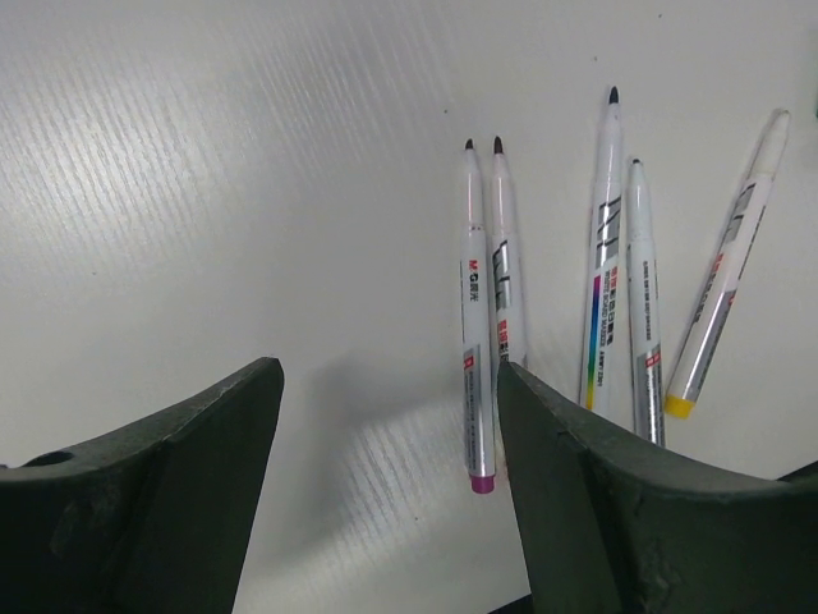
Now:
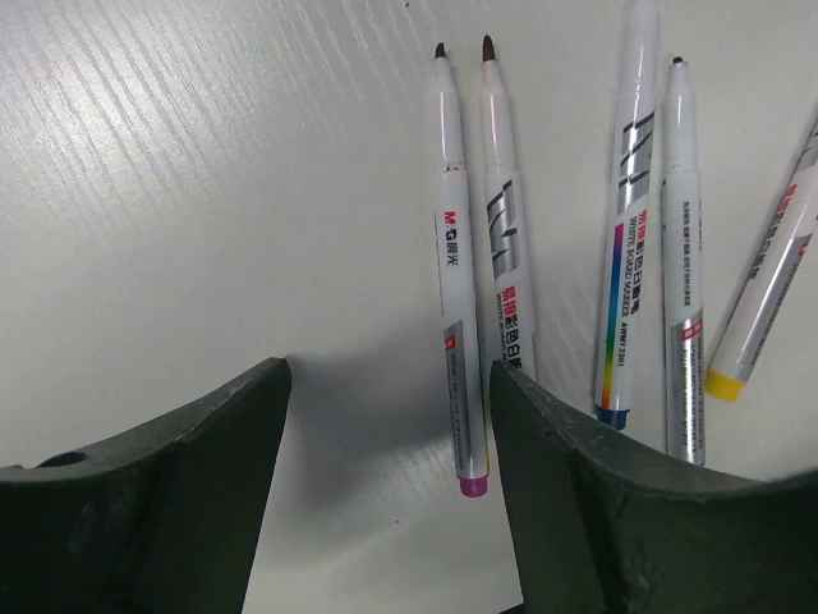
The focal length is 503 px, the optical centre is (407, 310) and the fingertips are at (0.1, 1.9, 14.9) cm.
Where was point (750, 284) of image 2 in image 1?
[695, 326]
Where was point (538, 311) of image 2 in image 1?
[530, 340]
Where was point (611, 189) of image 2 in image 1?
[590, 250]
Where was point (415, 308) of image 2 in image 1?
[437, 335]
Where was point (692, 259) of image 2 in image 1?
[651, 304]
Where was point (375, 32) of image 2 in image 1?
[420, 128]
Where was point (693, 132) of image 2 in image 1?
[649, 212]
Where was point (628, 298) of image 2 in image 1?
[604, 332]
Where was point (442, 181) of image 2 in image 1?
[468, 237]
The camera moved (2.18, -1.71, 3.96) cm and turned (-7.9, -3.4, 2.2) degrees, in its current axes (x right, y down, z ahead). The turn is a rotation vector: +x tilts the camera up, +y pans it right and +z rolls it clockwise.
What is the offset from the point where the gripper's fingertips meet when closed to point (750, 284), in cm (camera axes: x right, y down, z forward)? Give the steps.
Match in image 1: (695, 326)
Lens distortion: small
Corrected for the turn = (695, 326) rotated by (7.9, 3.4, -2.2) degrees = (737, 244)
Parallax in y = 244 - 284 = -40 px
Pixels from centre = 244 - 310 = -66 px
Depth = (focal length * move down - pixels from centre * move ahead) / parallax = (503 * (-1.71) - (-66) * 3.96) / (-40) = (-860.13 - (-261.36)) / (-40) = -598.77 / (-40) = 15.0 cm
Right of the camera ≈ 10.4 cm
Down from the camera ≈ -0.8 cm
From the fingertips = (right, down, depth) - fingertips = (10.4, -0.8, 15.0) - (0.1, 1.9, 14.9) = (10.3, -2.7, 0.1) cm
Between the fingers? no
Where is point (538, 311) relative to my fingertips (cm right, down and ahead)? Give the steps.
Match in image 1: (530, 340)
Lens distortion: small
Corrected for the turn = (530, 340) rotated by (7.9, 3.4, -2.2) degrees = (562, 265)
Parallax in y = 265 - 311 = -46 px
Pixels from centre = 265 - 310 = -45 px
Depth = (focal length * move down - pixels from centre * move ahead) / parallax = (503 * (-1.71) - (-45) * 3.96) / (-46) = (-860.13 - (-178.2)) / (-46) = -681.93 / (-46) = 14.8 cm
Right of the camera = (x - centre x) * depth / focal length = (538 - 407) * 14.8 / 503 = 3.9 cm
Down from the camera = (y - centre y) * depth / focal length = (311 - 310) * 14.8 / 503 = 0.0 cm
From the fingertips = (right, down, depth) - fingertips = (3.9, 0.0, 14.8) - (0.1, 1.9, 14.9) = (3.8, -1.9, -0.1) cm
Between the fingers? maybe
